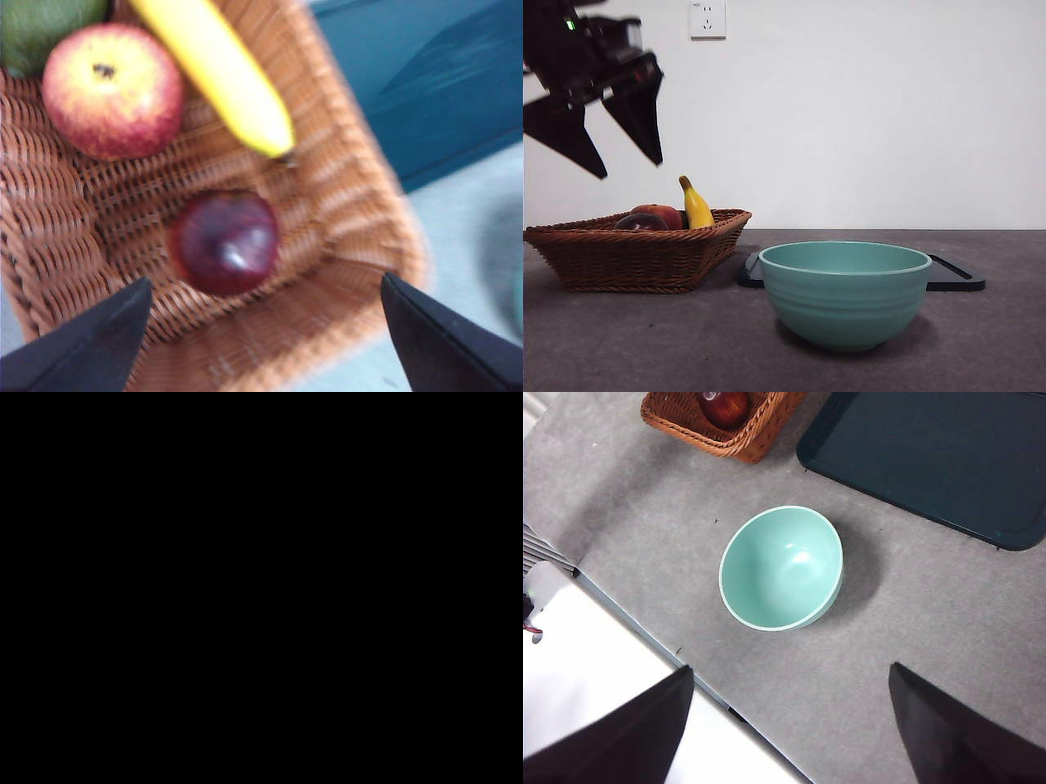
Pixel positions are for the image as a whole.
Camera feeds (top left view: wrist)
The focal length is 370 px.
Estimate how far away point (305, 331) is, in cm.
19.0
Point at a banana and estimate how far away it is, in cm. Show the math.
Position in the image: (217, 74)
Opposite edges: (195, 86), (246, 46)
Span in the image = sqrt((246 - 195)^2 + (86 - 46)^2) = 65 px
True span: about 4.0 cm
Distance from the camera = focal length * true span / span in the image = 370 * 4.0 / 65 = 22.8 cm
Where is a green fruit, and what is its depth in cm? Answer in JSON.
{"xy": [45, 28], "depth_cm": 19.7}
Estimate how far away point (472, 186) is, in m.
0.285
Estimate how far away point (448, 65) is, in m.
0.298
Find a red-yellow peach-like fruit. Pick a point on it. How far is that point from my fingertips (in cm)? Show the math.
Where the fingertips would meet: at (270, 285), depth: about 12.3 cm
Red-yellow peach-like fruit: at (112, 91), depth: about 17.7 cm
Ahead = object depth - fingertip depth = 17.7 - 12.3 = 5.4 cm
Right of the fingertips: about -7.4 cm
Down from the fingertips: about -8.0 cm
Straight-line distance = sqrt(ahead^2 + right^2 + down^2) = sqrt(5.4^2 + (-7.4)^2 + (-8.0)^2) = 12.2 cm
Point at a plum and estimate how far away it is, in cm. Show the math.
Position in the image: (224, 240)
Opposite edges: (168, 243), (278, 243)
Span in the image = 278 - 168 = 110 px
True span: about 5.6 cm
Distance from the camera = focal length * true span / span in the image = 370 * 5.6 / 110 = 18.8 cm
